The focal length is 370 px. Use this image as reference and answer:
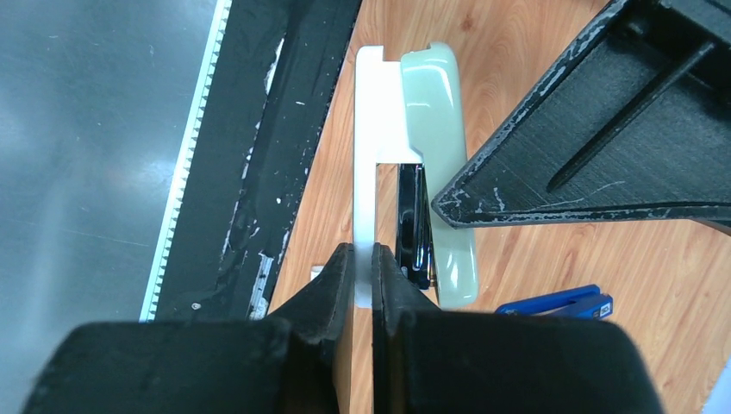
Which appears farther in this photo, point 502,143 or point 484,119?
point 484,119

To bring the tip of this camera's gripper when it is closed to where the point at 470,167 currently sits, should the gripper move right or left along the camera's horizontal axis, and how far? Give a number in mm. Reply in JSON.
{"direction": "right", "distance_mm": 42}

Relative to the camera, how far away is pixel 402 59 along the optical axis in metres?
0.131

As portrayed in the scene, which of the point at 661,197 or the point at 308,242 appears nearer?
the point at 661,197

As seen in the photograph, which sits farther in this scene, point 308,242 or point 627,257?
point 627,257

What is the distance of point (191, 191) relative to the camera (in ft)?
1.254

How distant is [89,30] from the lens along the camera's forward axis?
338mm

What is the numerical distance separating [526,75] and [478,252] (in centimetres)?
21.6

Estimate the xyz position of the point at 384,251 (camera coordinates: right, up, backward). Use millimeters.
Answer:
(8, -16, -126)

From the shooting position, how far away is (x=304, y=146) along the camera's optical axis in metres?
0.397

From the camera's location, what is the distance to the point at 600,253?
49.4 cm

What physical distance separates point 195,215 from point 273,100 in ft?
0.478

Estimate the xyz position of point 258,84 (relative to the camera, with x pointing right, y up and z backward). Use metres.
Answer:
(-0.104, 0.121, -0.371)

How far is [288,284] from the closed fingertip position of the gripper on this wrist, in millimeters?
299

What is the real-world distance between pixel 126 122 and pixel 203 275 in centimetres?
17.3

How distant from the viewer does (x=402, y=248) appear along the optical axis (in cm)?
14.6

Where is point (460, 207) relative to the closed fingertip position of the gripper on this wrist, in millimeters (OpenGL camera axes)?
(39, 17, 24)

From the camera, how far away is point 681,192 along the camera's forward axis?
3.95 inches

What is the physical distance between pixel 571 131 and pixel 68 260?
0.458 m

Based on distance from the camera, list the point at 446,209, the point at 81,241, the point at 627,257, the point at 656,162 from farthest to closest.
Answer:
1. the point at 627,257
2. the point at 81,241
3. the point at 446,209
4. the point at 656,162

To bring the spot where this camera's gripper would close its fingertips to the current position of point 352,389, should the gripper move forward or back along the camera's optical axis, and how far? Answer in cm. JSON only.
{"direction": "back", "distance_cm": 6.7}

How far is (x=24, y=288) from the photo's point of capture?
14.76 inches

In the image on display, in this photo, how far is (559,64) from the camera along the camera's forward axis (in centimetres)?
10.2

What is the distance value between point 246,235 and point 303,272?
0.079 meters

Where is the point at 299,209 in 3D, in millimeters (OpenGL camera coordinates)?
(-69, -5, -412)

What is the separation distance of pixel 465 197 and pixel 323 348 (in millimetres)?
90

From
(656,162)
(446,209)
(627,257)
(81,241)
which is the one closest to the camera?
(656,162)
